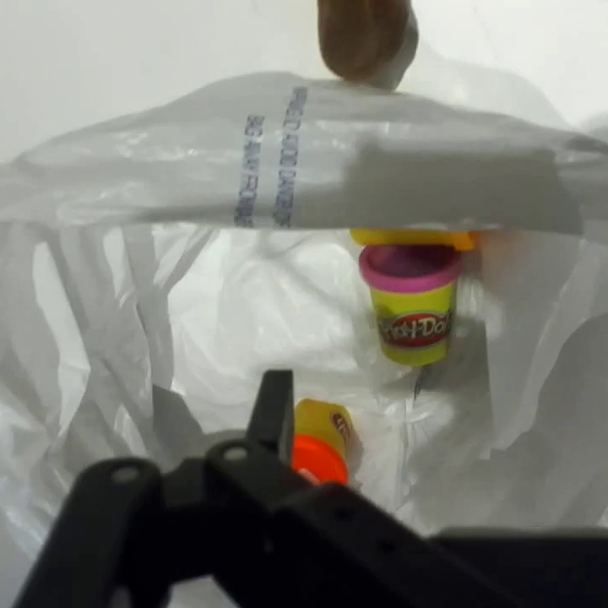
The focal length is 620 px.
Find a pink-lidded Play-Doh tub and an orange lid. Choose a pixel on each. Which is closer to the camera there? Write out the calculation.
Pink-lidded Play-Doh tub: at (411, 273), depth ≈ 28.4 cm
Orange lid: at (317, 458), depth ≈ 33.7 cm
Comparison: 28.4 < 33.7
Closer: pink-lidded Play-Doh tub
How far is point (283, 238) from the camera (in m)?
0.34
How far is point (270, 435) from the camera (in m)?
0.12
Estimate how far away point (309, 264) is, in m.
0.34
